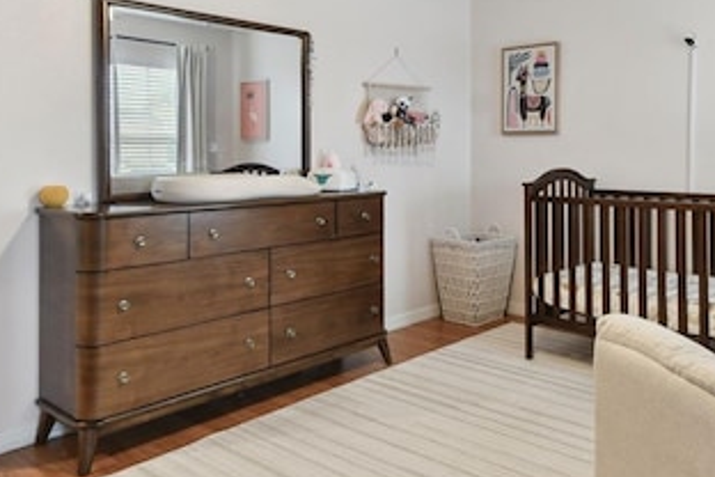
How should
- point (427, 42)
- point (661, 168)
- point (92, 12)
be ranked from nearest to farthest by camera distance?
1. point (92, 12)
2. point (661, 168)
3. point (427, 42)

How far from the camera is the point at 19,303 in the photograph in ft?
9.61

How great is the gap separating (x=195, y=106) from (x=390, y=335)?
177 centimetres

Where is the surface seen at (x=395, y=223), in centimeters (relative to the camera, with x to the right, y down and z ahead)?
(26, -11, 429)

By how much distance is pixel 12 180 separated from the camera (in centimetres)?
285

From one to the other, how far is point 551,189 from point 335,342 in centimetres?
145

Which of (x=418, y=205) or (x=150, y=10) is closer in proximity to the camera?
(x=150, y=10)

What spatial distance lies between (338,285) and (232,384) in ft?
2.19

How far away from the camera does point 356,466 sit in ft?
8.23

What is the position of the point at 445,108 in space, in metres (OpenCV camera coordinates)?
(0.61, -0.90, 4.50)

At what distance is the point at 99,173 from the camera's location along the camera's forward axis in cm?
306

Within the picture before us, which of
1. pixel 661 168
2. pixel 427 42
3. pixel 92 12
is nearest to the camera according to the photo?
pixel 92 12

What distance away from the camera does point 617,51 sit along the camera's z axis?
3752mm

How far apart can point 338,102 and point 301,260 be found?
3.75 ft

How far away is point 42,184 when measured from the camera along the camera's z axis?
2.93 metres

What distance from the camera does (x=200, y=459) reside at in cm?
268

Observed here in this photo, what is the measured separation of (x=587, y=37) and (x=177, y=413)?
3022 millimetres

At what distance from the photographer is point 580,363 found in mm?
3429

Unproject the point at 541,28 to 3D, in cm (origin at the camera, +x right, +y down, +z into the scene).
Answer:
(121, -138, 413)

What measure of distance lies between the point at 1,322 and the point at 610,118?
3.19 meters

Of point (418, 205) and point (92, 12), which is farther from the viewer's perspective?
point (418, 205)

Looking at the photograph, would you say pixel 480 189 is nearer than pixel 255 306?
No

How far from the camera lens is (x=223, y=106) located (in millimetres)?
3394
